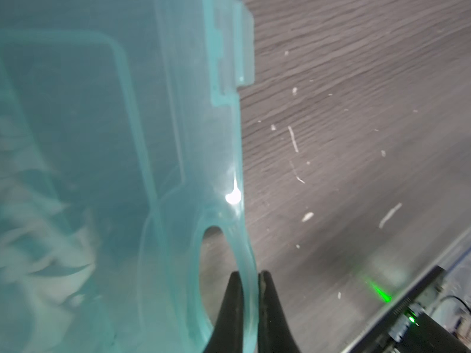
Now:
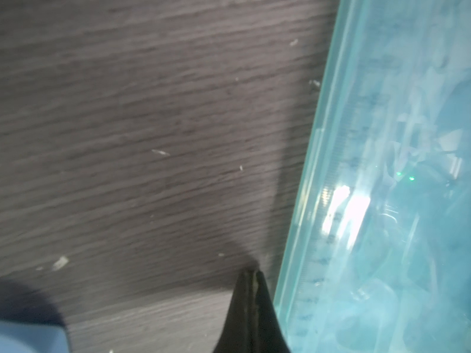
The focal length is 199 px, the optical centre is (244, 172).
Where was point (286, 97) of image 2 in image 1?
moved
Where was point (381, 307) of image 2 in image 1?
out of view
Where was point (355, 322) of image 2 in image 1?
out of view
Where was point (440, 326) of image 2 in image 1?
out of view
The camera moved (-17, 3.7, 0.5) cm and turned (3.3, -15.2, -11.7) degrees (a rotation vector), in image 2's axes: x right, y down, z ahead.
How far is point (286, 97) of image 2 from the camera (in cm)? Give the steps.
In image 1: it moved, so can't triangulate
Depth ≈ 6.8 cm
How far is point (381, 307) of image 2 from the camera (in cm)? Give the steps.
In image 1: out of view, so can't triangulate
Depth ≈ 10.5 cm
